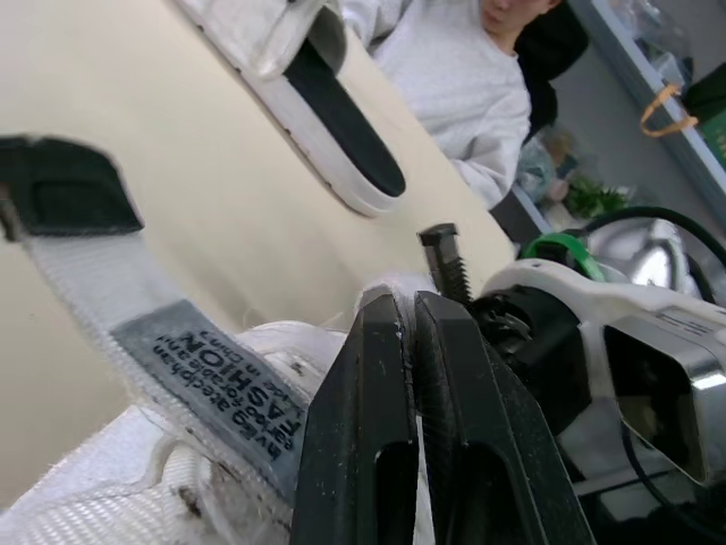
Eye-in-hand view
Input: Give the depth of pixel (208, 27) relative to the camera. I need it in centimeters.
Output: 28.5
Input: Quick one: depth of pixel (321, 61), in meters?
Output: 0.350
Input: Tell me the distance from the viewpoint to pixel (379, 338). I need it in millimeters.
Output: 76
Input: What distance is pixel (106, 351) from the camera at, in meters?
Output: 0.074
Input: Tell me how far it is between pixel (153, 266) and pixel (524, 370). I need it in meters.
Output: 0.127
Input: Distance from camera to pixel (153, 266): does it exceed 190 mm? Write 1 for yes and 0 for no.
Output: 0
